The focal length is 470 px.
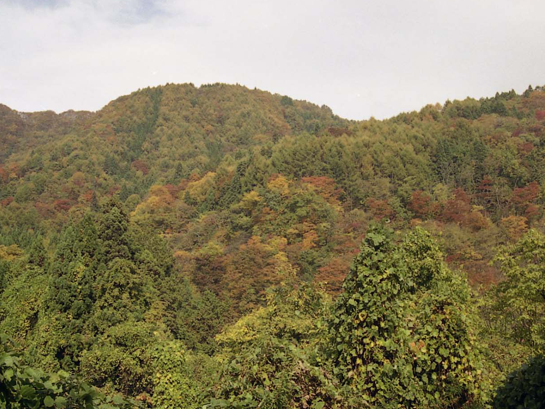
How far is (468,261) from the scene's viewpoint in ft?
110

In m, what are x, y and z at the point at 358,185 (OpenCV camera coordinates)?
(10.28, -2.21, 55.97)

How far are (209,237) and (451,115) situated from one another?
149 feet

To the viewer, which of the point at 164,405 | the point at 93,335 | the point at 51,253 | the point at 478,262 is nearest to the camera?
the point at 164,405

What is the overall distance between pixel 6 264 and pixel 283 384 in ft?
117

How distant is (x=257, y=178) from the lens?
60.6 meters

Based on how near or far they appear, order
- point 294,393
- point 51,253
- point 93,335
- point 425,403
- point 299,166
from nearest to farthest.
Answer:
point 294,393 → point 425,403 → point 93,335 → point 51,253 → point 299,166

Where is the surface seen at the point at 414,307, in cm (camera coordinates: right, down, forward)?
(261, 190, 868)

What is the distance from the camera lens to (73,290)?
25.6 metres

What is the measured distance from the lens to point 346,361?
7061 mm

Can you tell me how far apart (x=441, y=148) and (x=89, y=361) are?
53882 millimetres

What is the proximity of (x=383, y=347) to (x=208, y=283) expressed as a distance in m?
35.1

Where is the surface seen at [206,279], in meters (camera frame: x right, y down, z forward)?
(-5.86, 6.63, 41.51)

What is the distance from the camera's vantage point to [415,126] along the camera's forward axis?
233 feet

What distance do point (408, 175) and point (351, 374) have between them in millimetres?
54541

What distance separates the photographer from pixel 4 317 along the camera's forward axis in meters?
27.7

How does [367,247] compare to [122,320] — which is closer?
[367,247]

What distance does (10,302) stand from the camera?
27.4m

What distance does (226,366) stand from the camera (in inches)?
236

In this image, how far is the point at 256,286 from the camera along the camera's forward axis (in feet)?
123

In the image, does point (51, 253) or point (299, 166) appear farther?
point (299, 166)

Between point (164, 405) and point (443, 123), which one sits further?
point (443, 123)

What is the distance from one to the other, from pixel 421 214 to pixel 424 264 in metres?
36.2
